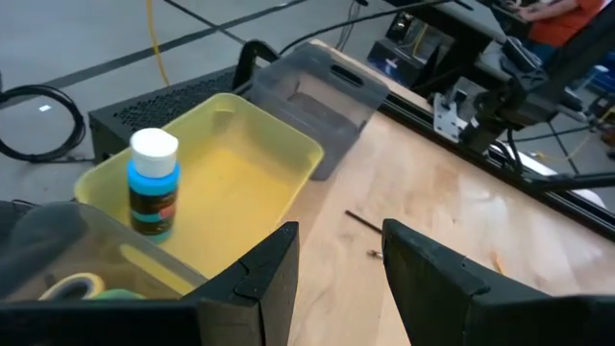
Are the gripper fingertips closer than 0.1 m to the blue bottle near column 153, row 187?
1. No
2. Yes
1
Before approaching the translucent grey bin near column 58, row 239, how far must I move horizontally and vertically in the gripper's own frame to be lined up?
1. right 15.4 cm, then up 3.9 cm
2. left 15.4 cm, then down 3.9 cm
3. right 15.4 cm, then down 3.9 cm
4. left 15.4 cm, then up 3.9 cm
2
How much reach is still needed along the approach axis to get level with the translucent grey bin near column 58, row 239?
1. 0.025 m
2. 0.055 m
2
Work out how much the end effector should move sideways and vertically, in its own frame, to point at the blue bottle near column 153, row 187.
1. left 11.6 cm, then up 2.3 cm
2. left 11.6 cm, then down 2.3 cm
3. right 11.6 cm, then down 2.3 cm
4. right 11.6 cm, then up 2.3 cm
2
